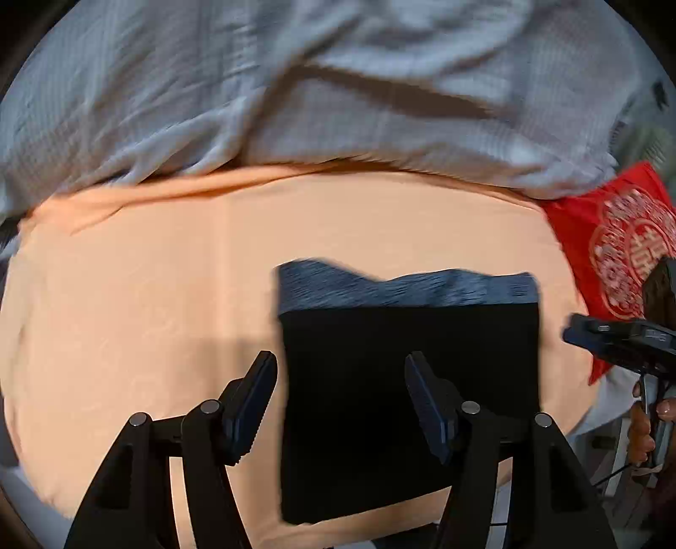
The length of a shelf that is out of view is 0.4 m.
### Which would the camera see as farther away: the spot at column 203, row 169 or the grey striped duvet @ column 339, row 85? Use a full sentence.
Measured from the camera, the farther of the spot at column 203, row 169 and the grey striped duvet @ column 339, row 85 is the spot at column 203, row 169.

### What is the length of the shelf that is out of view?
The shelf is 0.4 m long.

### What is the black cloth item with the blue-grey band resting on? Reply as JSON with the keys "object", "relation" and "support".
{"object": "black cloth item with blue-grey band", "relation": "on", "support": "peach sheet"}

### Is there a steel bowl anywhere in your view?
No, there isn't.

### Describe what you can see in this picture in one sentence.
A black garment with a blue-grey band lies on a peach-coloured sheet between two black gripper fingers, with a greyish-blue striped cover along the top, a red patterned cushion-like item on the right, and another gripper held by a hand at the right edge.

